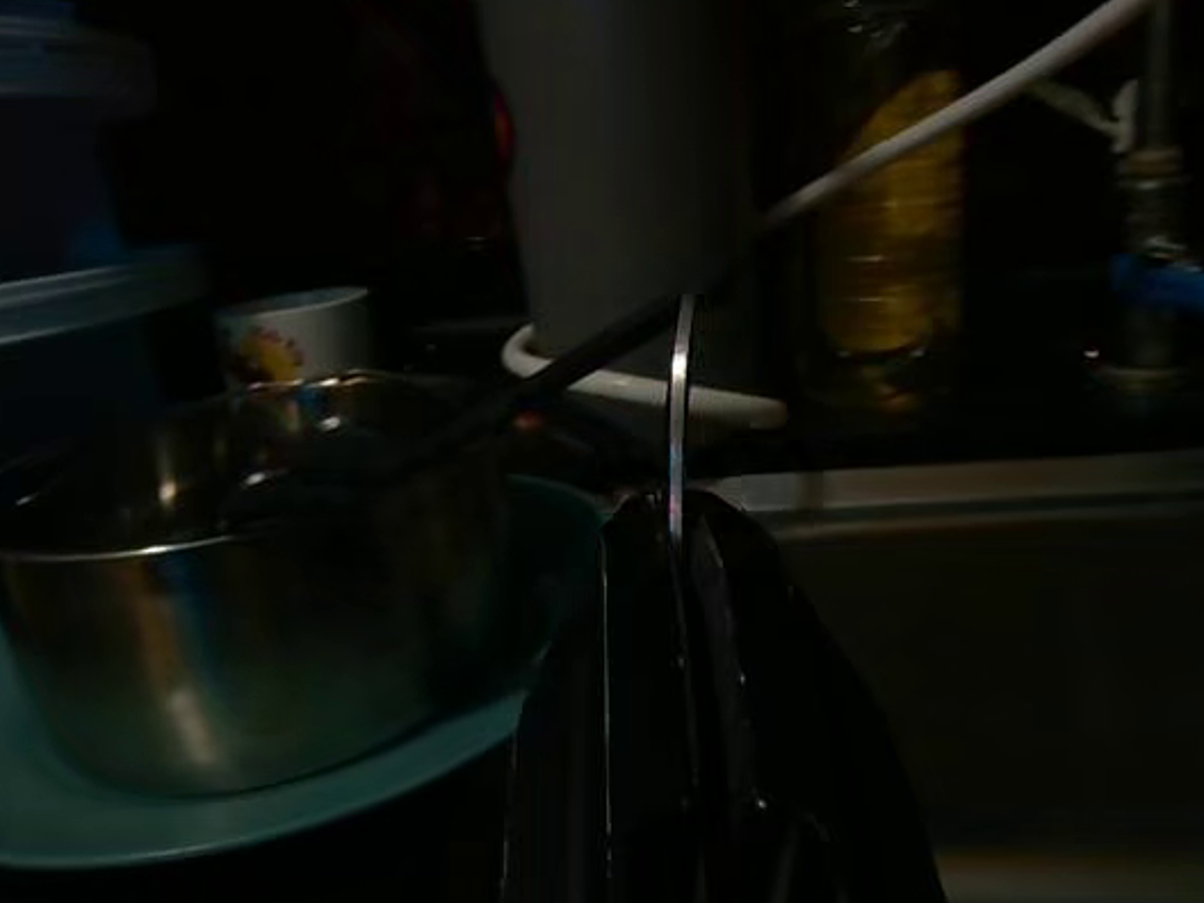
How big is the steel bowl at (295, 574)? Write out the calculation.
True span ≈ 12.5 cm
Opposite edges: (19, 663), (501, 509)
Apparent span = sqrt((501 - 19)^2 + (663 - 509)^2) = 506 px
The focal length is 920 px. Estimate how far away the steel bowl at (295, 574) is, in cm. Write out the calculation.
Distance = focal length * true span / apparent span = 920 * 12.5 / 506 = 22.7 cm
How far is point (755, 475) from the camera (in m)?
0.424
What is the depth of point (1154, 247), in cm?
40.8
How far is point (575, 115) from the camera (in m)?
0.400
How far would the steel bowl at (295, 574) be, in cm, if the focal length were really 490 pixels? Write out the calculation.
Distance = focal length * true span / apparent span = 490 * 12.5 / 506 = 12.1 cm
